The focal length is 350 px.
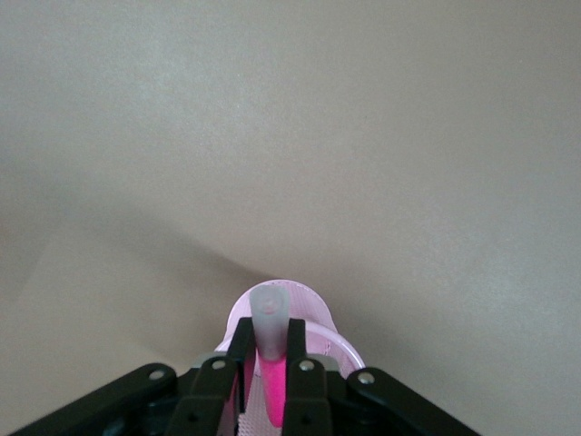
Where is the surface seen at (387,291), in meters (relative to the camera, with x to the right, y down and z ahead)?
(0.073, 0.054, 0.274)

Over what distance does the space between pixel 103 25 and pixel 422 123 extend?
9.60 inches

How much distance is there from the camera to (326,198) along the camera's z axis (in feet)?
0.875

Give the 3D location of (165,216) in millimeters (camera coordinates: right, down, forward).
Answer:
(-95, -4, 261)

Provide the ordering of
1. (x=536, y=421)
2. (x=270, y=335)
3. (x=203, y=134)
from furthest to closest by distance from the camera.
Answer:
(x=536, y=421)
(x=203, y=134)
(x=270, y=335)

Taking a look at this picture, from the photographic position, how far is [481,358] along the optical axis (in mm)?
282

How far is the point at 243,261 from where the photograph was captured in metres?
0.266

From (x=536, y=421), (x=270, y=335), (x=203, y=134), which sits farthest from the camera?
(x=536, y=421)

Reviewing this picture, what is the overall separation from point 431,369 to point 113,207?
276 millimetres

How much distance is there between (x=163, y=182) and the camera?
260 millimetres

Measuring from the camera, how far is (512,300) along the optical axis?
28.0 cm

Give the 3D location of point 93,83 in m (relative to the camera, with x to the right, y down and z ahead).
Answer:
(-0.145, -0.100, 0.252)

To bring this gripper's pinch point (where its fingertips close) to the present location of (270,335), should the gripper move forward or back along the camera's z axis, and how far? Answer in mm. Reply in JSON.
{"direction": "back", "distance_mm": 25}

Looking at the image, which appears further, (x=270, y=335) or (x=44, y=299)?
(x=44, y=299)

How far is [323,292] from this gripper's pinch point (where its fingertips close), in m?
0.112

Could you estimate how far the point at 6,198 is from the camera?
0.254 meters

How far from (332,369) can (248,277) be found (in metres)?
0.144

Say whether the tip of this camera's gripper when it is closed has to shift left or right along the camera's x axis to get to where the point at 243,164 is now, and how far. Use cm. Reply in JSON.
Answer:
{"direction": "left", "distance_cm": 2.6}

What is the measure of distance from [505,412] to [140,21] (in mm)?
416

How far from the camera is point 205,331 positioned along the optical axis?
10.56 inches

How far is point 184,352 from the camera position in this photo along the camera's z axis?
0.881 ft

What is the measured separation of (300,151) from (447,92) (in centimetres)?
12.1

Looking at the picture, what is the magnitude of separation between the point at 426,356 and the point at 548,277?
11.8 cm

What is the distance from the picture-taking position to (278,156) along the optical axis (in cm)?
26.3

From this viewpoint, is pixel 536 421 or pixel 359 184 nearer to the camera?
pixel 359 184

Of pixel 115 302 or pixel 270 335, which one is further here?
pixel 115 302

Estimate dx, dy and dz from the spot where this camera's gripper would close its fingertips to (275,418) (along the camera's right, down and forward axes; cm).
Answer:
(0.1, 3.8, 1.4)
